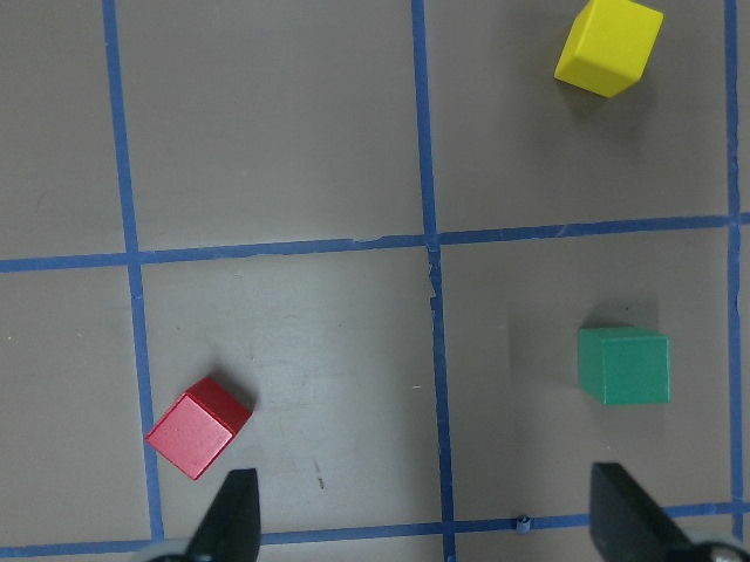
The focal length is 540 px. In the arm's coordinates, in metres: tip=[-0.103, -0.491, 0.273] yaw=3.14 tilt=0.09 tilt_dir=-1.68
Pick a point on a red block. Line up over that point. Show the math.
Red block: at (204, 420)
Spot straight below the gripper: (393, 346)
Offset right in the picture ~ -0.139 m
Offset up in the picture ~ -0.045 m
Picture right, in the arm's axes = (cos(yaw), sin(yaw)) = (cos(3.14), sin(3.14)) = (-1.000, 0.002)
Picture up, in the arm's axes = (-sin(yaw), cos(yaw)) = (-0.002, -1.000)
Move = offset right * picture right + offset up * picture up = -0.139 * (-1.000, 0.002) + (-0.045) * (-0.002, -1.000) = (0.139, 0.045) m
New position = tip + move = (-0.103, -0.491) + (0.139, 0.045) = (0.036, -0.446) m
Distance to move = sqrt(0.139**2 + 0.045**2) = 0.146 m
Already lined up (within 0.02 m)? 0.146 >= 0.02, so no
